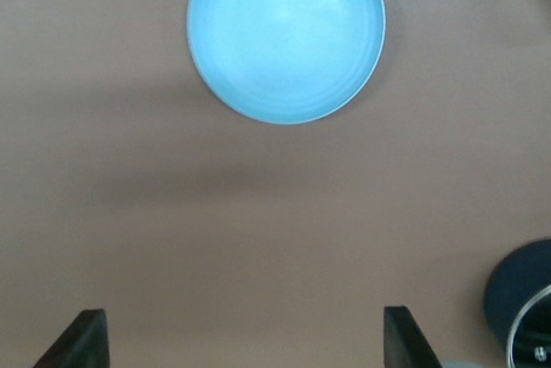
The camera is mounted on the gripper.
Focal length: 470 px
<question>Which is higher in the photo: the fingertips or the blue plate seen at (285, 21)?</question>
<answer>the blue plate seen at (285, 21)</answer>
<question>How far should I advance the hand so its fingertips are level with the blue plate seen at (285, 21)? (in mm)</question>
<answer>342</answer>
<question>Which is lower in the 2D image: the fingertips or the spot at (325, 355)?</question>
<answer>the spot at (325, 355)</answer>
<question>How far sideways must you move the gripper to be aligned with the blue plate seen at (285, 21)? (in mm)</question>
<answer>right by 22</answer>
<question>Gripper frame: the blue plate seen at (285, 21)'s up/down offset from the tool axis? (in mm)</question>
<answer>up by 147</answer>
